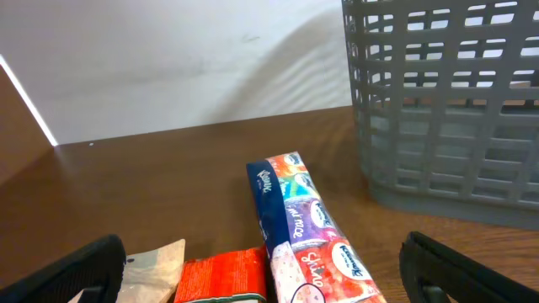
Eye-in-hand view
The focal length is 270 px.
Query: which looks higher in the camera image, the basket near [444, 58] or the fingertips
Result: In the camera image, the basket near [444, 58] appears higher than the fingertips.
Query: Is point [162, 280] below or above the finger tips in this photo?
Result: Point [162, 280] appears below the finger tips in the photo.
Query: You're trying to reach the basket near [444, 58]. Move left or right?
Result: Right, no doubt.
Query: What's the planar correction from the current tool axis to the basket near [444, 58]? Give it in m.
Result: Shift 0.130 m to the right and 0.046 m up.
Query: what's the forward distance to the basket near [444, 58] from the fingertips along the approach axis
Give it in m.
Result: That'd be 0.142 m.
